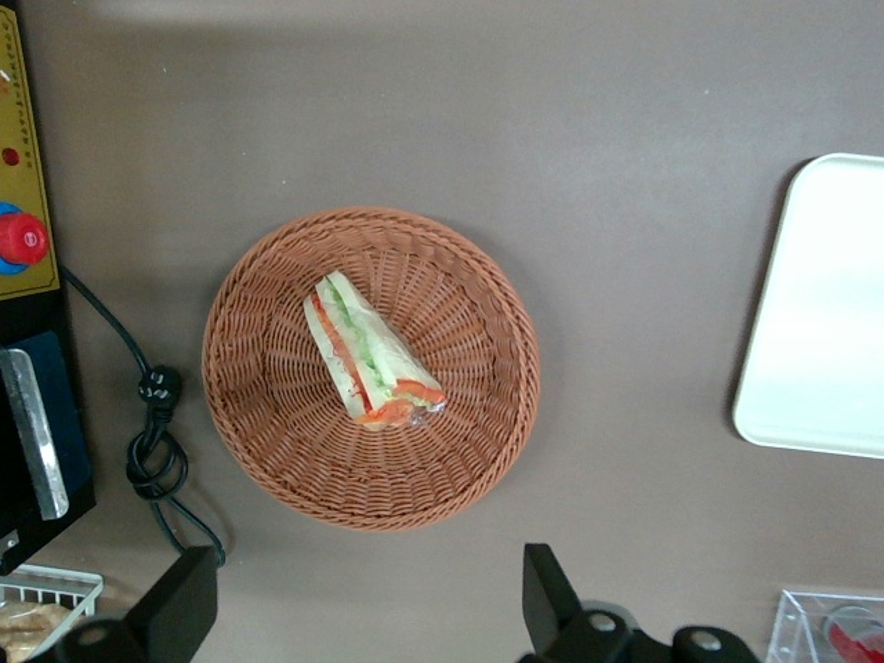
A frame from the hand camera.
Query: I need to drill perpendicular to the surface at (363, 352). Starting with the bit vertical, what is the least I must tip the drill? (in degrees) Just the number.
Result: 47
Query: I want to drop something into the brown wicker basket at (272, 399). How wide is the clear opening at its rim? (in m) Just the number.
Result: 0.274
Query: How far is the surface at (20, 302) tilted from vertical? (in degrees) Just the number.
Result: 4
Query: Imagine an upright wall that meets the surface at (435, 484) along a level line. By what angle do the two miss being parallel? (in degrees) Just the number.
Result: 33
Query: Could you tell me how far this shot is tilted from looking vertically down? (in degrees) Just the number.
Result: 13
